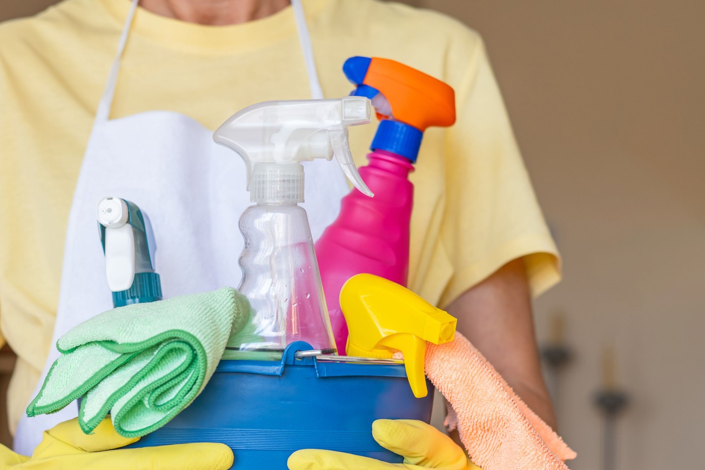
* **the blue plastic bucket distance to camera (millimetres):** 1064
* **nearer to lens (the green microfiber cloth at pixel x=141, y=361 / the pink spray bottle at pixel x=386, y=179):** green microfiber cloth
